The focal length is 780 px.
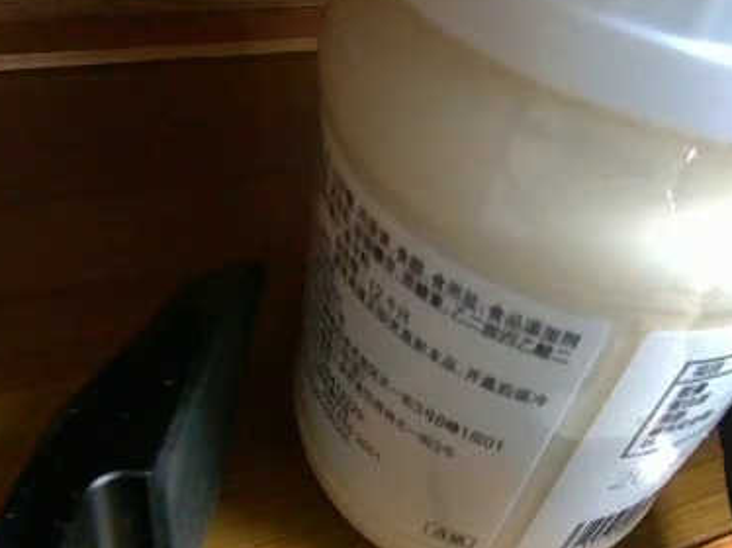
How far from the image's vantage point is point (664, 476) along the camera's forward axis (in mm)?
85

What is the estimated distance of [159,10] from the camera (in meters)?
0.184

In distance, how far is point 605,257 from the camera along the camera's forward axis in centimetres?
6.0

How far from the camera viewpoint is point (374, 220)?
68 millimetres

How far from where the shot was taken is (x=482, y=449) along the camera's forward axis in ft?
0.252

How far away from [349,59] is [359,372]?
3.2cm

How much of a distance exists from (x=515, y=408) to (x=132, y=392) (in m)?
0.038

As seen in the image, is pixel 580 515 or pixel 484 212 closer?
pixel 484 212

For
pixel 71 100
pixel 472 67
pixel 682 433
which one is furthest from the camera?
pixel 71 100

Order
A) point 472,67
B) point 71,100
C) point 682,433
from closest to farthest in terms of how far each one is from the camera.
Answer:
point 472,67 → point 682,433 → point 71,100

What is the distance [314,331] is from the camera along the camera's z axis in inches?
3.46

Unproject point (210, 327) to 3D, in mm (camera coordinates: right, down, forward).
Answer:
(-17, 6, 90)

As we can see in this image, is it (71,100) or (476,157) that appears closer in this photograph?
(476,157)

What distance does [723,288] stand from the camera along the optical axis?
0.191ft

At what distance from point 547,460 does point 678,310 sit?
2.4cm

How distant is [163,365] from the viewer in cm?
8.4

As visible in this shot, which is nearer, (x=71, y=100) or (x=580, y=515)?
(x=580, y=515)

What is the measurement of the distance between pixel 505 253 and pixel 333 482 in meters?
0.045

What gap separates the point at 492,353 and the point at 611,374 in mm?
10

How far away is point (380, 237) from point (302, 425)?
1.51 inches

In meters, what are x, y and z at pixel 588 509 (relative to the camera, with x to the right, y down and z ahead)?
(0.025, 0.026, 0.085)

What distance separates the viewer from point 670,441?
0.076 metres

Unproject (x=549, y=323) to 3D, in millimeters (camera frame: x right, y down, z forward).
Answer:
(15, 4, 62)
